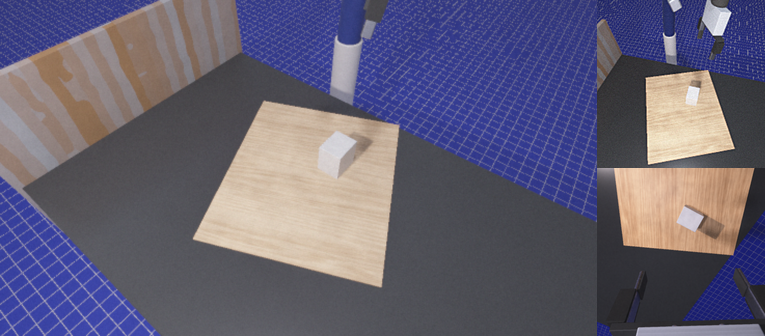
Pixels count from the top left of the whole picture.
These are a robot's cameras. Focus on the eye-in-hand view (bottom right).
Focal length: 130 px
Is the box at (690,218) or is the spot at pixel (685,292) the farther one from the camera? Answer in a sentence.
Out of the box at (690,218) and the spot at pixel (685,292), the one further from the camera is the spot at pixel (685,292).
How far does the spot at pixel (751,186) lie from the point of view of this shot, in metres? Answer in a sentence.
Seen from the camera, the spot at pixel (751,186) lies at a depth of 0.411 m.
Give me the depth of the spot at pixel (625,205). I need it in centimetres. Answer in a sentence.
The camera sees the spot at pixel (625,205) at a depth of 46.5 cm.
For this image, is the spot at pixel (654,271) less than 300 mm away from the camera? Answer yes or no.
No.
